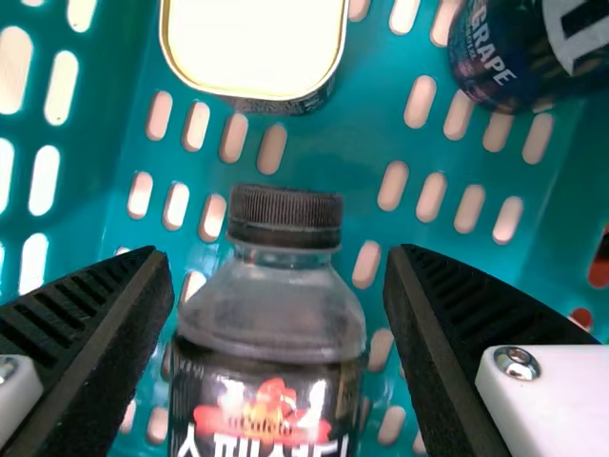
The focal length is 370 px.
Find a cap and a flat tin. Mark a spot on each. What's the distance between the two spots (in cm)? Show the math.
Cap: at (285, 217), depth ≈ 11.2 cm
Flat tin: at (252, 43), depth ≈ 11.2 cm
Gap across the image ≈ 5.4 cm
Depth gap = 11.2 - 11.2 = 0.0 cm
Distance = sqrt(gap across the image^2 + depth gap^2) = sqrt(5.4^2 + 0.0^2) = 5.4 cm
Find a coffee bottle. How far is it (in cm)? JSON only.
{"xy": [271, 324], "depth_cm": 10.9}
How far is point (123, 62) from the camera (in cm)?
15.4
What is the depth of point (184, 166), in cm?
17.0
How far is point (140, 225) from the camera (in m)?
0.174
